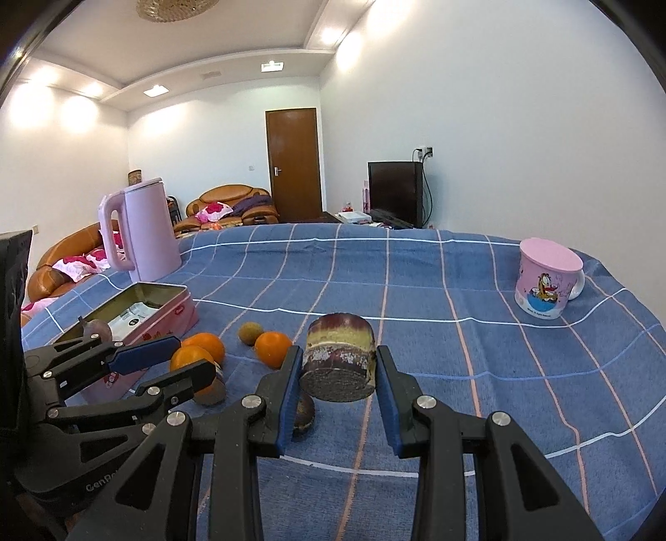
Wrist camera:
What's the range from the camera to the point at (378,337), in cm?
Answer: It's about 26.2 cm away.
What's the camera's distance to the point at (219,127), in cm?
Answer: 331.2 cm, roughly.
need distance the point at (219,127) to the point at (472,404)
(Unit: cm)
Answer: I get 463.3 cm.
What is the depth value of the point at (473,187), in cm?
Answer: About 117.2 cm.
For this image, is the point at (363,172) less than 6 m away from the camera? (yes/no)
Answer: Yes.
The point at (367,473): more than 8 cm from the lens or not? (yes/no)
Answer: Yes.
